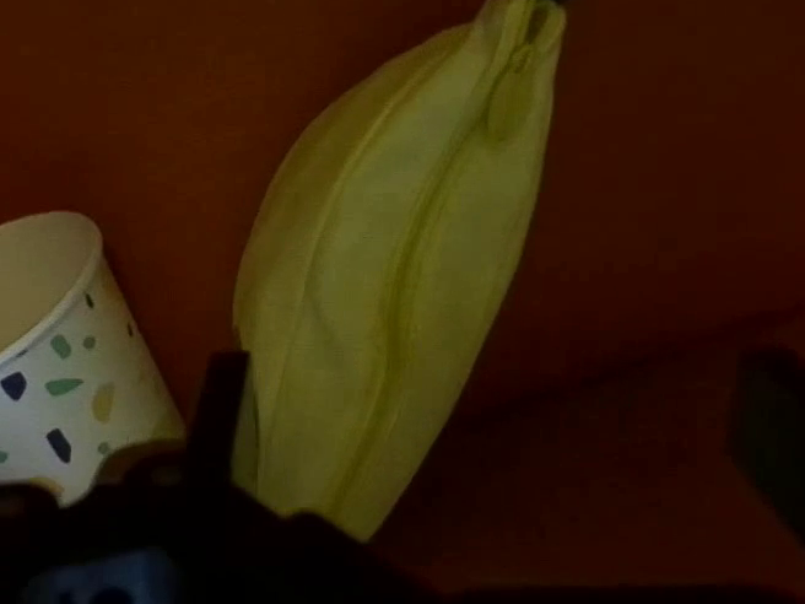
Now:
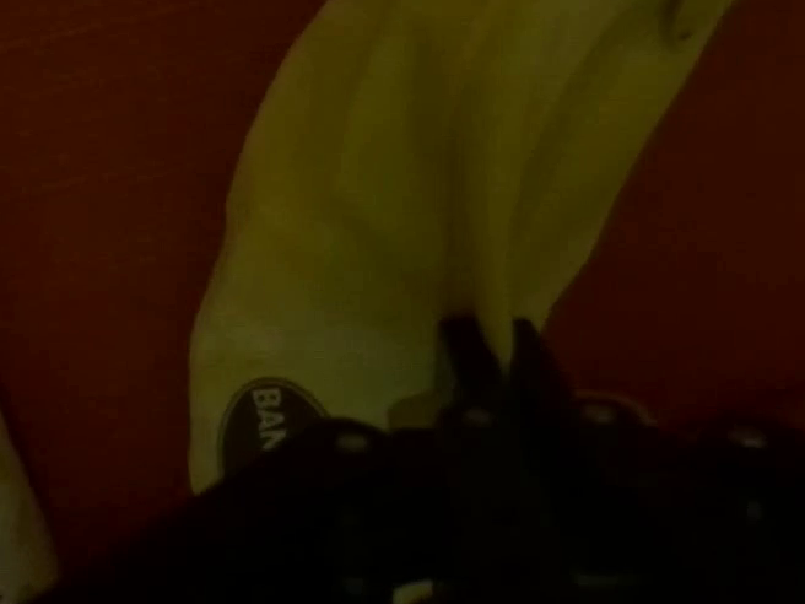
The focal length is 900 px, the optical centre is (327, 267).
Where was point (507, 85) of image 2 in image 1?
[439, 199]
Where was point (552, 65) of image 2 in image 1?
[464, 186]
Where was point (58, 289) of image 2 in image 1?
[196, 312]
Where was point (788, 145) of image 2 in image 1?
[680, 170]
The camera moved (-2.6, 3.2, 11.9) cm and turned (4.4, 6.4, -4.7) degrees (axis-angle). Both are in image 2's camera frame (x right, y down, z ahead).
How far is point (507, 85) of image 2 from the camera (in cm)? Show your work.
Same point in image 1: (439, 199)
Lens distortion: small
Corrected for the turn = (439, 199) rotated by (-4.4, -6.4, 4.7) degrees = (340, 274)
Shift in y = 274 - 85 = 189 px
Pixels from centre = 274 - 267 = 7 px
Depth = (focal length * move down - pixels from centre * move ahead) / shift = (900 * 3.2 - 7 * 11.9) / 189 = (2880 - 83.3) / 189 = 2796.7 / 189 = 14.8 cm
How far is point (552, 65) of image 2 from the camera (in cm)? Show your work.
Same point in image 1: (464, 186)
Lens distortion: small
Corrected for the turn = (464, 186) rotated by (-4.4, -6.4, 4.7) degrees = (365, 263)
Shift in y = 263 - 65 = 198 px
Pixels from centre = 263 - 267 = -4 px
Depth = (focal length * move down - pixels from centre * move ahead) / shift = (900 * 3.2 - (-4) * 11.9) / 198 = (2880 - (-47.6)) / 198 = 2927.6 / 198 = 14.8 cm
